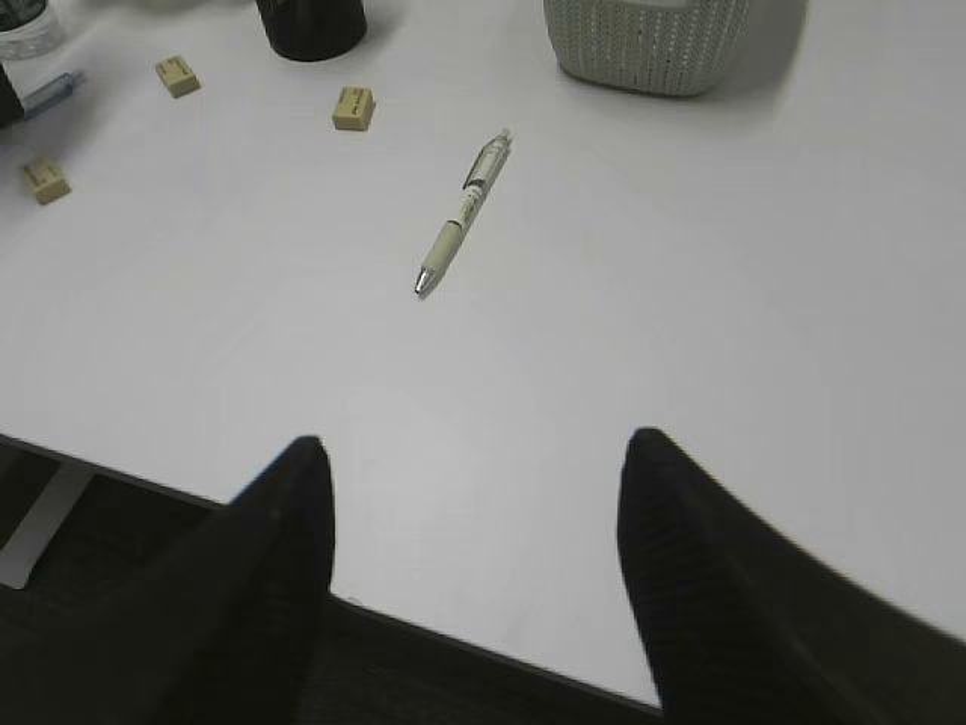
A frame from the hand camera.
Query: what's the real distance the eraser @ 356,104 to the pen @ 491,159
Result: 4.2 in
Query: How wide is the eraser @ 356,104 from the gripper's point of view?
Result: 1.0 in
